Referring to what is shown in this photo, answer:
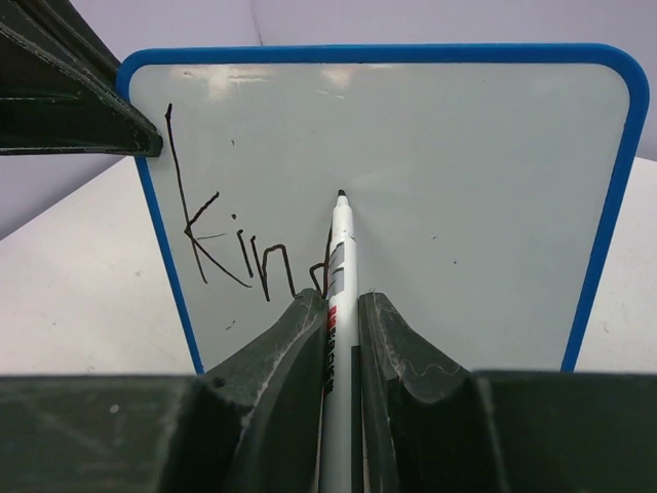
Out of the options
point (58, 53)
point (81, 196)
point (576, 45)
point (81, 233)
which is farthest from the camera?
point (81, 196)

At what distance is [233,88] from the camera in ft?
0.612

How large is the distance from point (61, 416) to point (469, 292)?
18.7 cm

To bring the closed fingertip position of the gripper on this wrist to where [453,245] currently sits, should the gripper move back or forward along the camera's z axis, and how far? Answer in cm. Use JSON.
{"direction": "forward", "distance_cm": 4.2}

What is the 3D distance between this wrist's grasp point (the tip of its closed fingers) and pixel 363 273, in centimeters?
6.4

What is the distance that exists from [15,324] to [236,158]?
17.65 inches

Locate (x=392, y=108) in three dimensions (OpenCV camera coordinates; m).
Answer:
(0.025, -0.054, 0.172)

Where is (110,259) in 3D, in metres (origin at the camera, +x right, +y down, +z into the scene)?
(-0.265, 0.016, 0.556)

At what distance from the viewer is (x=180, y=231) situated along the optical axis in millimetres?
234

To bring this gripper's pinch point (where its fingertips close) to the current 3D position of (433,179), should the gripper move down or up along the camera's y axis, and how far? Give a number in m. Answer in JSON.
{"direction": "up", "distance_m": 0.045}

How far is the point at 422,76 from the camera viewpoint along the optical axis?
0.533 ft

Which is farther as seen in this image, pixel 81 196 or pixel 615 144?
pixel 81 196

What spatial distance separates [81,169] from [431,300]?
0.649 meters

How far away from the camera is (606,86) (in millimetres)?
146

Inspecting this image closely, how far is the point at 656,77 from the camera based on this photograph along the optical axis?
1.604ft

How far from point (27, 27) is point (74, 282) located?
0.419 m

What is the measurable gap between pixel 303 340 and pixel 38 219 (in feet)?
2.198

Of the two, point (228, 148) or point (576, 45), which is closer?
point (576, 45)

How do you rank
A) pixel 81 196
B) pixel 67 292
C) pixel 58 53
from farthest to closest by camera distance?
pixel 81 196 → pixel 67 292 → pixel 58 53

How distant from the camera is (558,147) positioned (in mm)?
159

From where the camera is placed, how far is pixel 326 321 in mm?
127

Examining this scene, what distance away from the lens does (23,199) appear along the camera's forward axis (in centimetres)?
63.7

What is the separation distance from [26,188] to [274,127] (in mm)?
596

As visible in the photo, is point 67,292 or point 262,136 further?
point 67,292

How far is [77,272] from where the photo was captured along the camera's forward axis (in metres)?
0.548

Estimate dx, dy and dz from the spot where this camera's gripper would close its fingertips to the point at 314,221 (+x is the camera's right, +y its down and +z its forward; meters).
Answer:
(-0.011, -0.030, 0.058)

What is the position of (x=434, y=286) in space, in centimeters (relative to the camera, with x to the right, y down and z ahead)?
(4.9, 1.8, 20.3)
